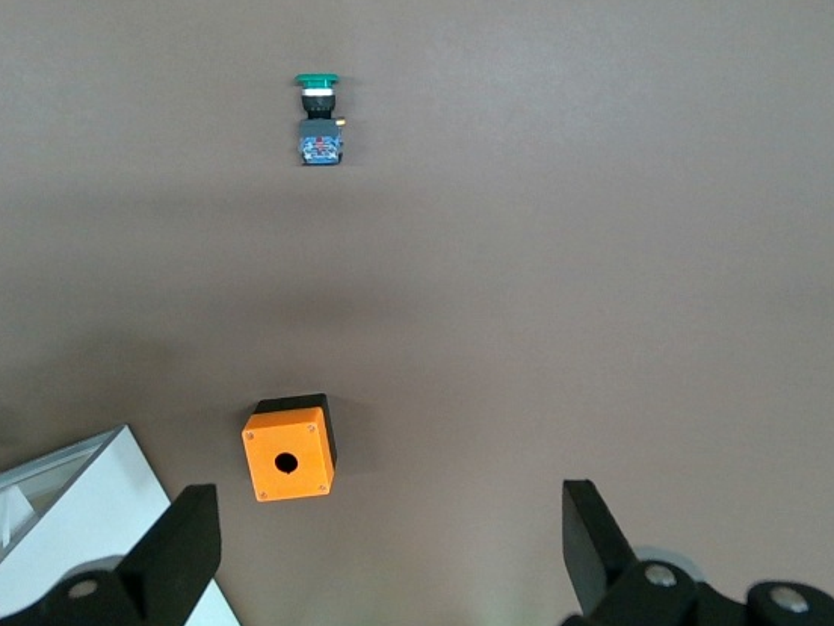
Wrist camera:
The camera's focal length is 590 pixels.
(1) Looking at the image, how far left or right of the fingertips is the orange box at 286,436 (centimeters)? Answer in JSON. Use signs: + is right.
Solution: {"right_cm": -12.0}
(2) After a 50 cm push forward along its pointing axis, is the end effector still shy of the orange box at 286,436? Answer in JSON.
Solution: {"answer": false}
